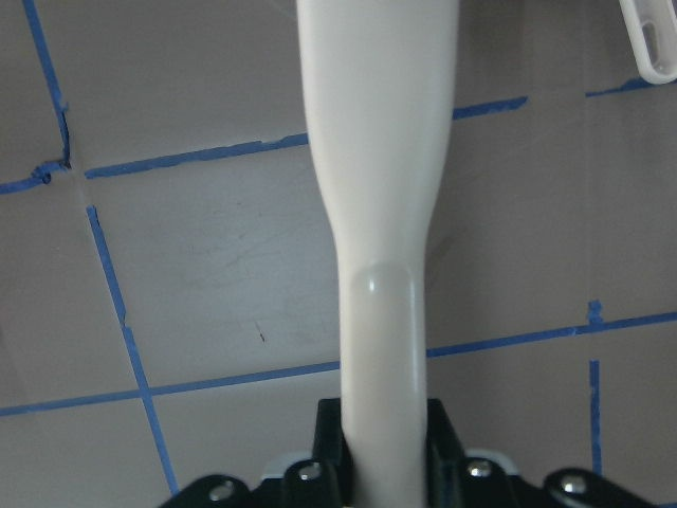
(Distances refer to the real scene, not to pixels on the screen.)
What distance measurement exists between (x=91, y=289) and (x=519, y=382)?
45.8 cm

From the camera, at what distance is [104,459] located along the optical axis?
0.555 meters

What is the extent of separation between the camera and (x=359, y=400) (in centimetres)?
13.3

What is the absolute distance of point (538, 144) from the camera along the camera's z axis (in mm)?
459

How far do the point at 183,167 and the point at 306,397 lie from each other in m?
0.271

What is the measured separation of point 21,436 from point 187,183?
0.352m

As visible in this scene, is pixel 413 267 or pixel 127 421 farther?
pixel 127 421

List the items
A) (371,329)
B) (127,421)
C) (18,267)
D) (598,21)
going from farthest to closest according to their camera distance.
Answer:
(127,421), (18,267), (598,21), (371,329)

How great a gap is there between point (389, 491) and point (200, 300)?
15.86 inches

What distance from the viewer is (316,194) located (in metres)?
0.472

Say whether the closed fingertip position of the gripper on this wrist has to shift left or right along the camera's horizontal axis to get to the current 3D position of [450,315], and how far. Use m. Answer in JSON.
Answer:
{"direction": "right", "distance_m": 0.100}

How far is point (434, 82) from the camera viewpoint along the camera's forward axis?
0.125 m

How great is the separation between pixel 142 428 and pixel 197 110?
349 millimetres

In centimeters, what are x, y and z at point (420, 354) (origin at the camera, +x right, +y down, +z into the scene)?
(2.2, 2.7, 13.5)

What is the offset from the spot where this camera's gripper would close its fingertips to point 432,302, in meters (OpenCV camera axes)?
(0.080, -0.010, 0.342)

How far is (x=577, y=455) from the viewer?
552 millimetres

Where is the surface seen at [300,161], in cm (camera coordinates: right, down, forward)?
(-3.8, -8.9, 46.4)

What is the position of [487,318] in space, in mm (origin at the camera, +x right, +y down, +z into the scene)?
(150, 64, 507)

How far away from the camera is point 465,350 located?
1.697 feet

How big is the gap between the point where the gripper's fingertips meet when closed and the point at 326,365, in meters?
0.368

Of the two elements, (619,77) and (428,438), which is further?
(619,77)

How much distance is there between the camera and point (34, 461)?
55.6 centimetres

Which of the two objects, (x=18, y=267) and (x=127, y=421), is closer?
(x=18, y=267)

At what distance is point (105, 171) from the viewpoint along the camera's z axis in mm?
466

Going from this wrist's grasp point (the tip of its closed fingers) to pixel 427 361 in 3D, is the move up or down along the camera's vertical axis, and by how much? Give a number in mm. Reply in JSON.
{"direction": "down", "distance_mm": 55}

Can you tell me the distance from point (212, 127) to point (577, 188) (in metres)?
0.350

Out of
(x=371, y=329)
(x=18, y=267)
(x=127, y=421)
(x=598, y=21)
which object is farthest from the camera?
(x=127, y=421)
